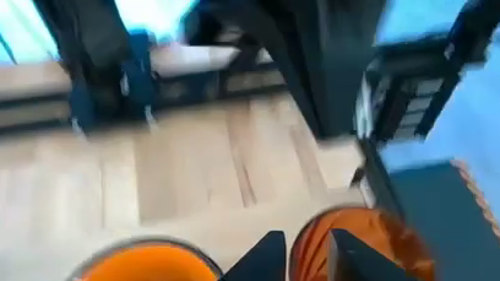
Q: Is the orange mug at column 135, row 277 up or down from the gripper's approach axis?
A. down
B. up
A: A. down
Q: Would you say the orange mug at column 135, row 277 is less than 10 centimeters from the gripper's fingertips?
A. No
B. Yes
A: A. No
